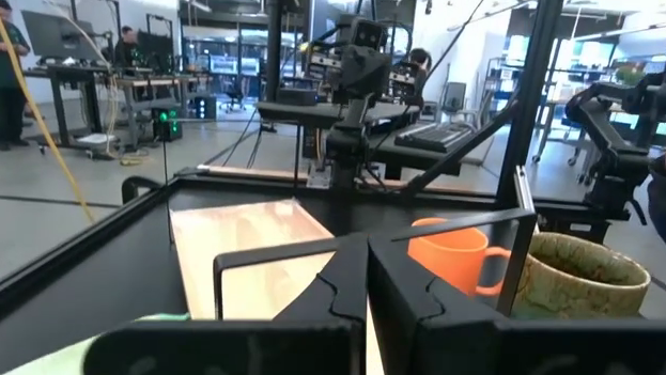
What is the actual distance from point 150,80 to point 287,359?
4620 millimetres

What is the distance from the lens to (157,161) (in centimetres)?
362.5

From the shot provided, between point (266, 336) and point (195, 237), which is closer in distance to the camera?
point (266, 336)

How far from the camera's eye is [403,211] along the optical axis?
73.1cm

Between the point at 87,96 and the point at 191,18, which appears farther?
the point at 191,18

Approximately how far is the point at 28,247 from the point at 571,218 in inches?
102.57

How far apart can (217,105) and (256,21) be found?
4.037 ft

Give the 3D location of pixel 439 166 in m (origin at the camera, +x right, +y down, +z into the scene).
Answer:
(0.242, -0.048, 0.782)

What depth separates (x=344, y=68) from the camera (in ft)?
1.67

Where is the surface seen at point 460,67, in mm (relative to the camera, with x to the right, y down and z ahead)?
(1540, -1450, 4182)

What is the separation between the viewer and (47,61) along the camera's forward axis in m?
3.54

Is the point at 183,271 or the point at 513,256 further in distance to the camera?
the point at 183,271

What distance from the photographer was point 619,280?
0.33 meters

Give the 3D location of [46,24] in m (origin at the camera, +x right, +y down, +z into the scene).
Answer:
(-2.855, -1.631, 3.440)

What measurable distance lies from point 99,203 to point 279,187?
2448mm

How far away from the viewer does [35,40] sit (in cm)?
342.3

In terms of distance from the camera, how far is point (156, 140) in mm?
4247

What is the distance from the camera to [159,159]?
3.70 m

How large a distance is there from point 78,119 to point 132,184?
4.11m

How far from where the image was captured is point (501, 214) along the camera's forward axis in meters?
0.22

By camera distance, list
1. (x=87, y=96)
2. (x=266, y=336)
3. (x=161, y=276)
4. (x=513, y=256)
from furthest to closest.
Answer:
(x=87, y=96), (x=161, y=276), (x=513, y=256), (x=266, y=336)

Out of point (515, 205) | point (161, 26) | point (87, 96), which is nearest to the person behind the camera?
point (515, 205)

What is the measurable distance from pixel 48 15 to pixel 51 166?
4.960 feet
